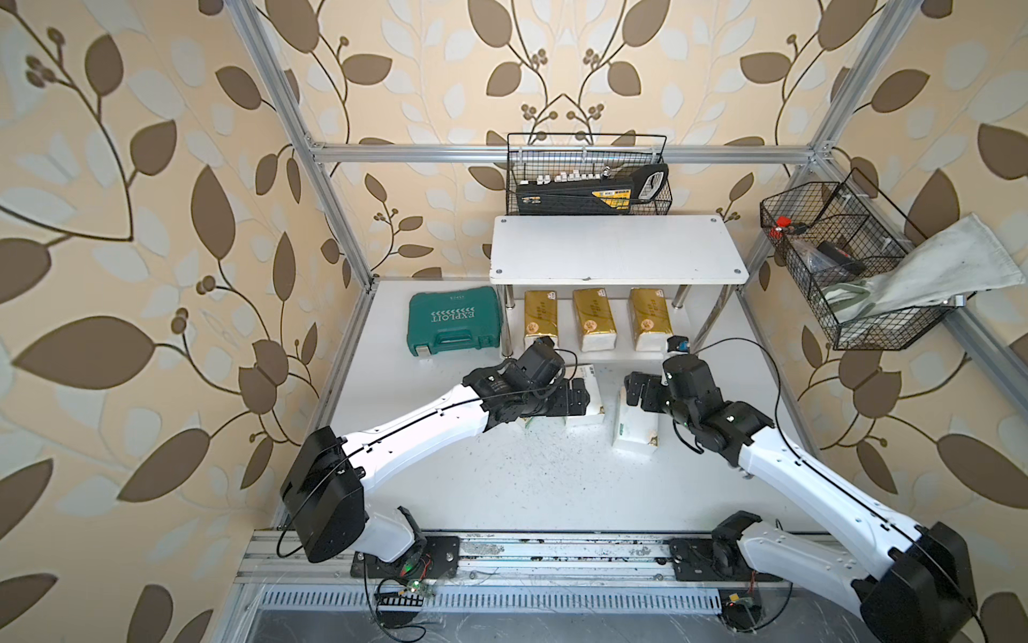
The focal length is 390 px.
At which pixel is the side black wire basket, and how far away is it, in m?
(807, 228), 0.904 m
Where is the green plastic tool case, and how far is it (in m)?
(441, 321), 1.066 m
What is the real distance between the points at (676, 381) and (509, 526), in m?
0.454
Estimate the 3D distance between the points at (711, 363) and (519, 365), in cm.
65.3
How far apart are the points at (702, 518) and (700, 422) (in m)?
0.334
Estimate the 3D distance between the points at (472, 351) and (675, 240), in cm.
57.7
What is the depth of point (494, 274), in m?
0.765
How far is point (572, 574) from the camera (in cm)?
74.4
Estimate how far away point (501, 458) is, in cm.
88.5
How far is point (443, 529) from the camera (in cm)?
79.9
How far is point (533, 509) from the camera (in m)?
0.816
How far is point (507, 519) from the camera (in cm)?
80.2
